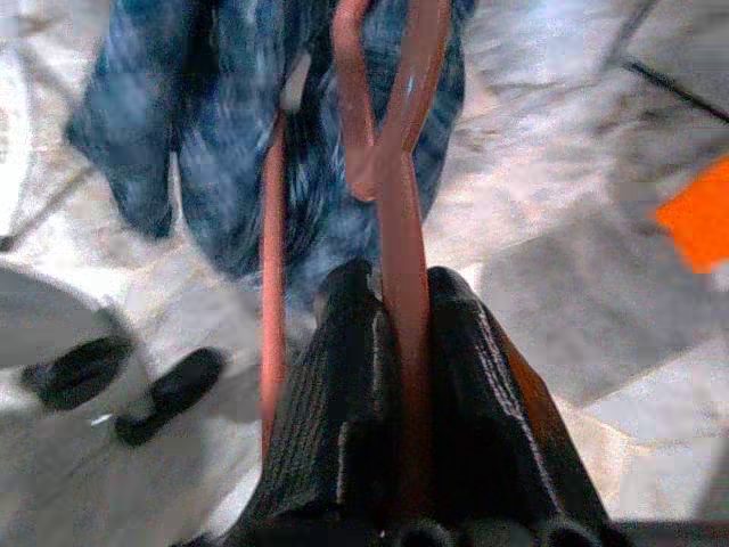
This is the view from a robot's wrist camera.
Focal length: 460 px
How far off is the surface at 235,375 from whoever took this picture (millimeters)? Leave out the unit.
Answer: 776
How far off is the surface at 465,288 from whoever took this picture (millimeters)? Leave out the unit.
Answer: 80
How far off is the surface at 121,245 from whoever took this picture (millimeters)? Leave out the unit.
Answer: 860
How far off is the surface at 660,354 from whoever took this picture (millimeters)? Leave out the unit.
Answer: 824
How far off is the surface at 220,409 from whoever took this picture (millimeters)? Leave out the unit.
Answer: 753
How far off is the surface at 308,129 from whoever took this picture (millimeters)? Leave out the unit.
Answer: 150
